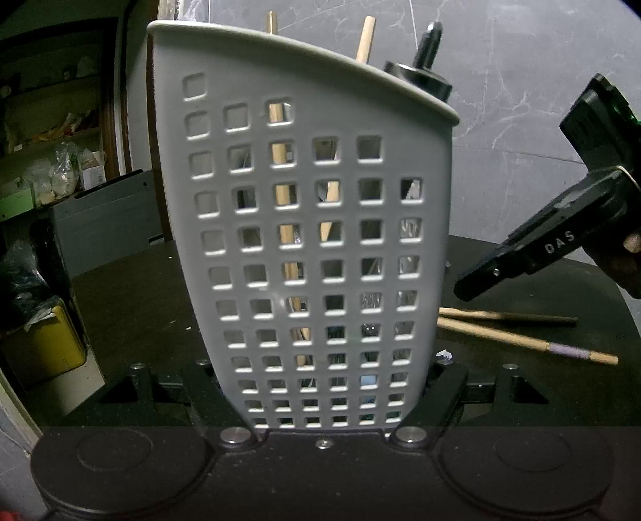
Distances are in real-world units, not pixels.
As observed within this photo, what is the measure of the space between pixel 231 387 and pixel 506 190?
46.4 cm

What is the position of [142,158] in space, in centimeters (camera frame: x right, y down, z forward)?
(-101.2, -65.5, 132.7)

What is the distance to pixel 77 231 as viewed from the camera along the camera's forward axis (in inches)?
32.62

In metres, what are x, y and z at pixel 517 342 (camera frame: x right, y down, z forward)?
(0.151, 0.051, 0.199)

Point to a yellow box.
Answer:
(43, 345)

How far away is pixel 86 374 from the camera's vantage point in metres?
1.159

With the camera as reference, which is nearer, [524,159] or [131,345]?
[131,345]

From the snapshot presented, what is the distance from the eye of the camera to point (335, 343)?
0.269ft

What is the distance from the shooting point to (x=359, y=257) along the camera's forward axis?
0.072m

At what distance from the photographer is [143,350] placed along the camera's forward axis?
0.216 m

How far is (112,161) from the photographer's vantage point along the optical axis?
1.442 metres

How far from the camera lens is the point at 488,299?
0.859 feet

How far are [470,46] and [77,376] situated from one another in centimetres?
197.8

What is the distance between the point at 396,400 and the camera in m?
0.092

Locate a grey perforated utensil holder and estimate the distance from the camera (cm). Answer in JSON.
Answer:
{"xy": [321, 240], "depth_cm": 7.0}

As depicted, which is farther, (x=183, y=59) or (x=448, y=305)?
(x=448, y=305)

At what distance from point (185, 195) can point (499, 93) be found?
47.6 centimetres

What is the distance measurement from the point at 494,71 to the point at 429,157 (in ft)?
1.475

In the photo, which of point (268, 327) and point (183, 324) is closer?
point (268, 327)

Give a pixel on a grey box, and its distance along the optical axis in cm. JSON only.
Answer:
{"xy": [103, 216], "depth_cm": 90.6}
